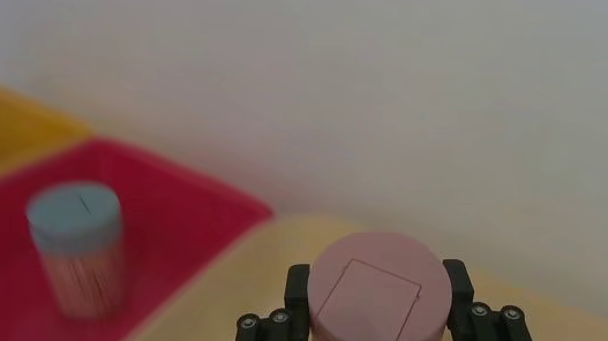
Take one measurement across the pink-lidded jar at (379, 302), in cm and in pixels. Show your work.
True size ≈ 4.6 cm
Endpoints: (309, 305), (451, 299)
Size in pixels = sqrt((451 - 309)^2 + (305 - 299)^2) = 142 px
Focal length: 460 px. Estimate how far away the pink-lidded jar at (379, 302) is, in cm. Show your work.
Distance = focal length * true size / size in pixels = 460 * 4.6 / 142 = 14.9 cm
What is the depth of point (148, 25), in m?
0.390
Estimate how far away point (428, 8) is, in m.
0.295
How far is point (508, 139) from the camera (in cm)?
31.0
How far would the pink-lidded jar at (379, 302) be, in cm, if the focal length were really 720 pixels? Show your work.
Distance = focal length * true size / size in pixels = 720 * 4.6 / 142 = 23.3 cm
